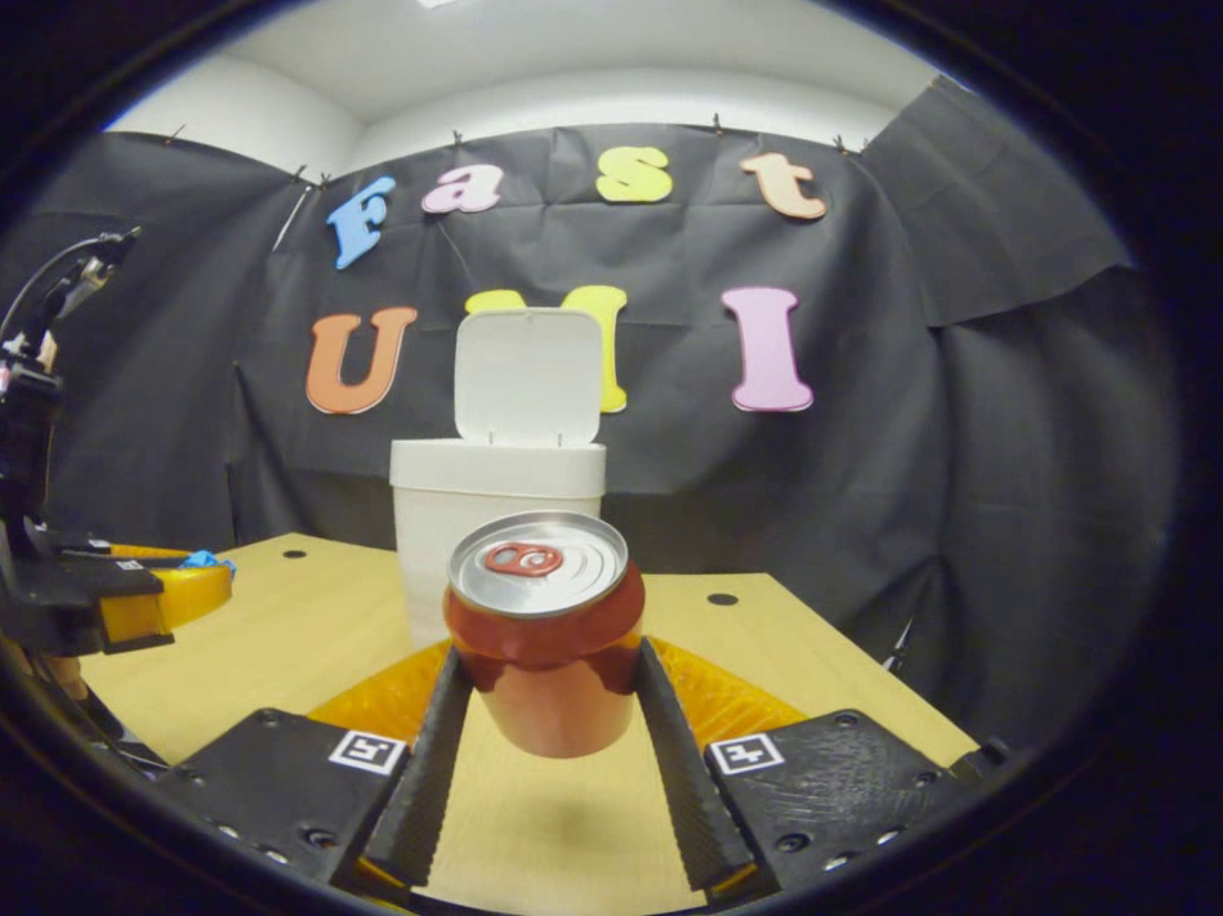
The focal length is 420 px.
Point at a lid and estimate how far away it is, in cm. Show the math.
Location: (532, 347)
Edge pixels: (455, 374), (601, 379)
Apparent size = sqrt((601 - 455)**2 + (379 - 374)**2) = 146 px
Real size ~ 18.7 cm
Distance = focal length * real size / apparent size = 420 * 18.7 / 146 = 53.8 cm
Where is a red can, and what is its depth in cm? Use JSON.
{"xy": [543, 598], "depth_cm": 10.2}
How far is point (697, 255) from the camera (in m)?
0.747
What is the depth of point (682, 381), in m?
0.748
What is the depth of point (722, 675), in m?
0.104
